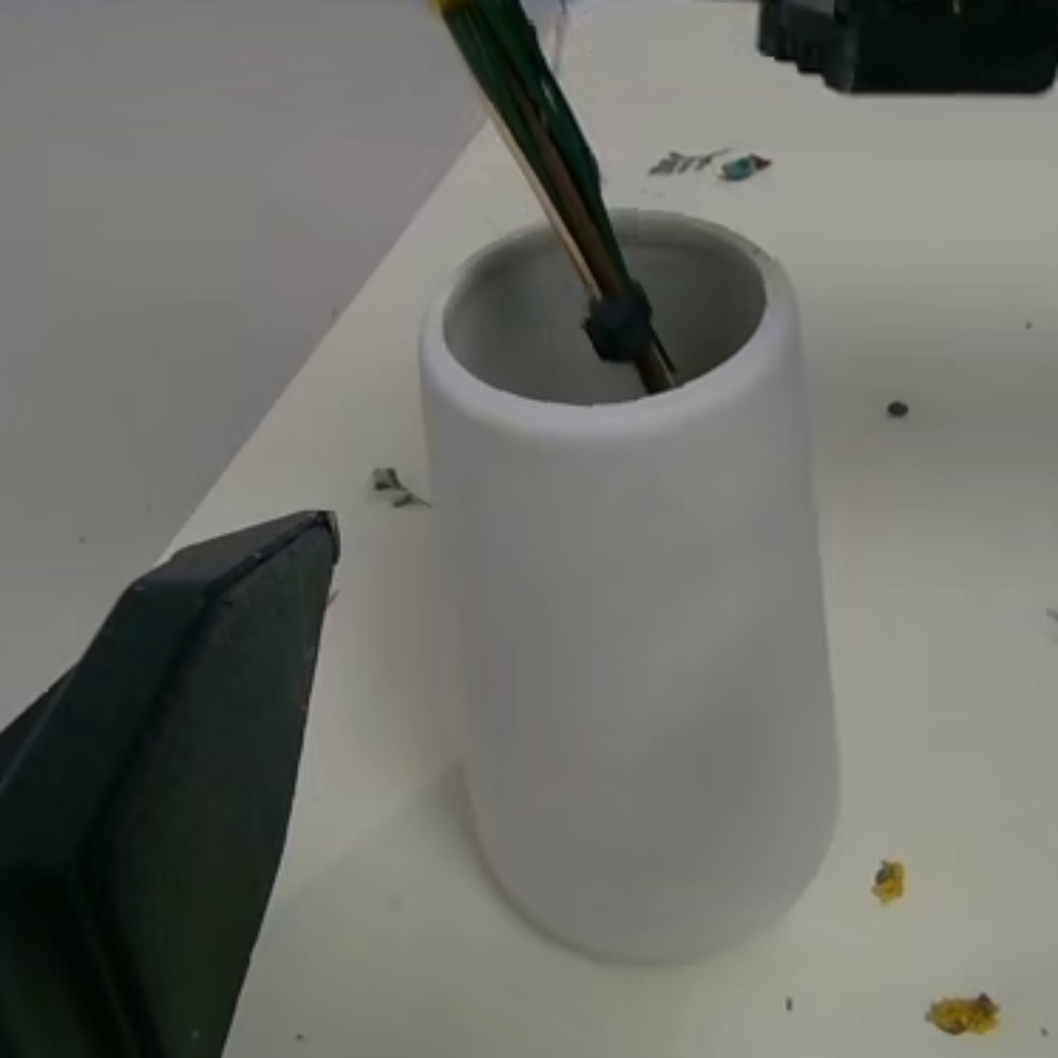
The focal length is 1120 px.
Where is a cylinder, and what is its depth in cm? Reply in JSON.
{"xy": [628, 580], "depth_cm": 16.0}
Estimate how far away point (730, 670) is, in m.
0.177
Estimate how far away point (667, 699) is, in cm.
17.5
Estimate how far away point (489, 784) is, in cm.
20.7
